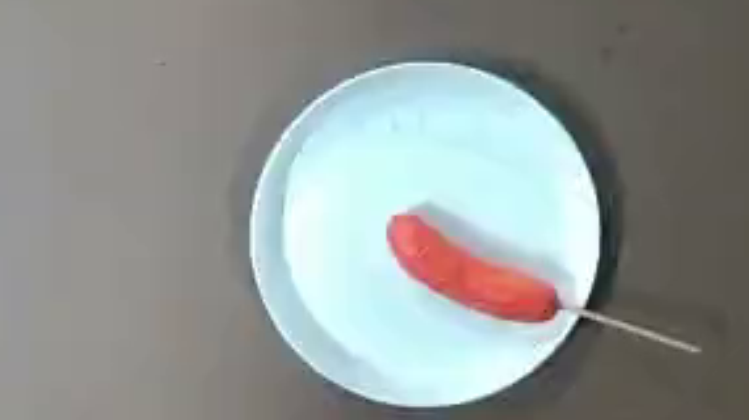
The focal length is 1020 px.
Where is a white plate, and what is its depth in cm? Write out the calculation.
Location: (448, 140)
Endpoints: (250, 234), (600, 234)
Span in the image = 600 - 250 = 350 px
Actual span: about 18.6 cm
Depth = focal length * actual span / span in the image = 1020 * 18.6 / 350 = 54.2 cm
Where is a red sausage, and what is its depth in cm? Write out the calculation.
Location: (508, 292)
Endpoints: (388, 233), (551, 318)
Span in the image = sqrt((551 - 388)^2 + (318 - 233)^2) = 184 px
Actual span: about 9.5 cm
Depth = focal length * actual span / span in the image = 1020 * 9.5 / 184 = 52.7 cm
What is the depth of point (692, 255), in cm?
54.9
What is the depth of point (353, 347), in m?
0.557
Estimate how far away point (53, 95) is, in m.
0.554
